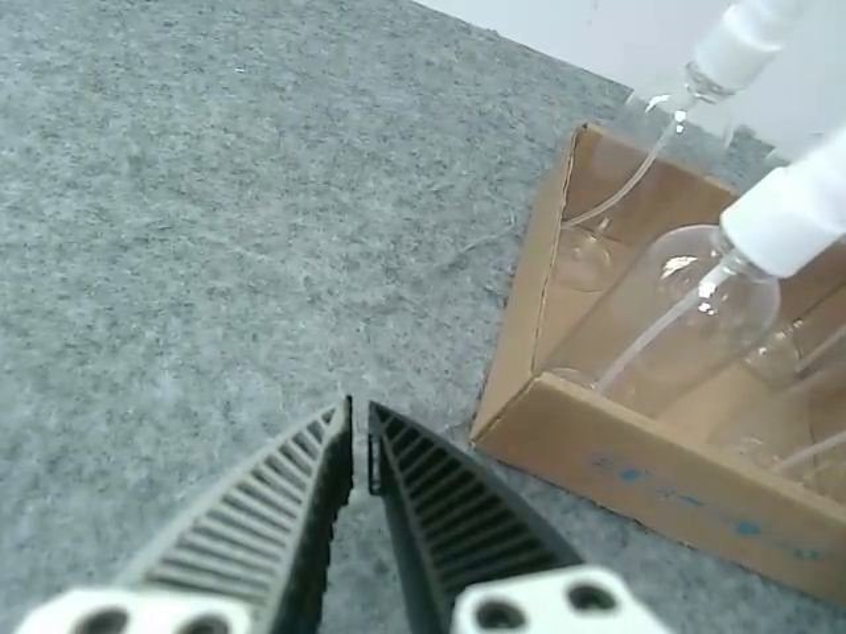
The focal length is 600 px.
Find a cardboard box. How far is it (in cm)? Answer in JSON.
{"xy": [656, 472], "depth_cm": 19.4}
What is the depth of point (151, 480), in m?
0.186
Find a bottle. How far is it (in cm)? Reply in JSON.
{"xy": [697, 297], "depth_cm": 16.8}
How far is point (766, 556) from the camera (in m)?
0.213
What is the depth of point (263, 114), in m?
0.297
